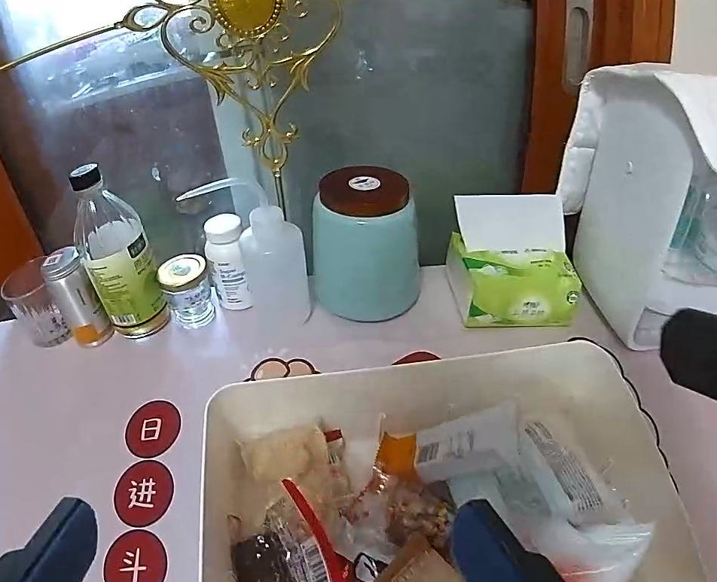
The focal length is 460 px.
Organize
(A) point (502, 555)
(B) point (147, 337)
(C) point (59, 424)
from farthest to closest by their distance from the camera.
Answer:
1. (B) point (147, 337)
2. (C) point (59, 424)
3. (A) point (502, 555)

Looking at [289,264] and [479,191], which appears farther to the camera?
[479,191]

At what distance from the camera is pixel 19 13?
0.315 metres

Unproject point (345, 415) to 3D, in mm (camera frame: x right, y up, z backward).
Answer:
(-9, -95, -348)

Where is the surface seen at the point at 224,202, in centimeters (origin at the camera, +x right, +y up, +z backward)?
(-14.7, 10.3, -50.5)

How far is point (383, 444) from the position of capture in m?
0.358

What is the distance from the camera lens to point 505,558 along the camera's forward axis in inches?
3.16

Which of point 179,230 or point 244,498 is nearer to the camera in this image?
point 244,498

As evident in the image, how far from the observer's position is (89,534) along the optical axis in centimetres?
8.3

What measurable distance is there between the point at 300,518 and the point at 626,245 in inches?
15.75

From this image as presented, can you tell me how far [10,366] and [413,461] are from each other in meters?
0.477

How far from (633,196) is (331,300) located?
1.095 ft

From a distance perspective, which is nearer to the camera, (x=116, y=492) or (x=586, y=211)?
(x=116, y=492)

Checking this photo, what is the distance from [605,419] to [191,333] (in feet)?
1.362

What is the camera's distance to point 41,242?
474 mm

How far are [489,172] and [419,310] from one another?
19.8 cm

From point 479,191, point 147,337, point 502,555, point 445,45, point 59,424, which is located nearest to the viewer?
point 502,555

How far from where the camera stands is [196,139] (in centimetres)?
45.5

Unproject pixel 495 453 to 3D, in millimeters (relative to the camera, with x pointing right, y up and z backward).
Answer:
(93, -101, -281)

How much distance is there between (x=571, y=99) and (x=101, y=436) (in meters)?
0.620

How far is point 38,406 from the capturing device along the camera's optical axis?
39.6 cm

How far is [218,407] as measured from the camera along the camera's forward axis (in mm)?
305

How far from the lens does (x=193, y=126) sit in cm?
44.5
